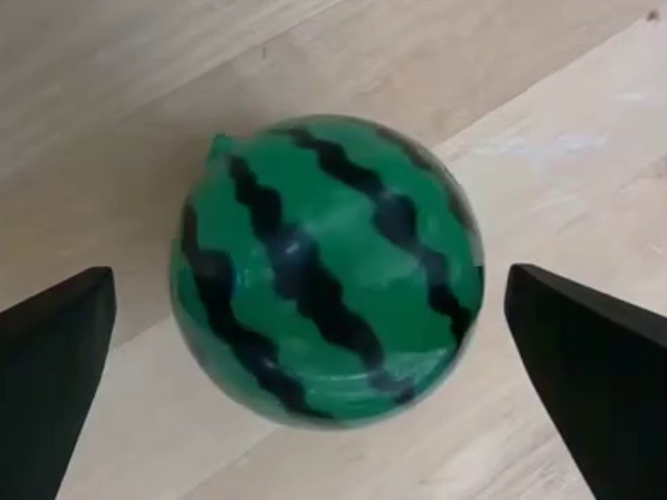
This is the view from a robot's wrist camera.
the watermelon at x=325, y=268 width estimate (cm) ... 5.5
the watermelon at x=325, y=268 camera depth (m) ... 0.087
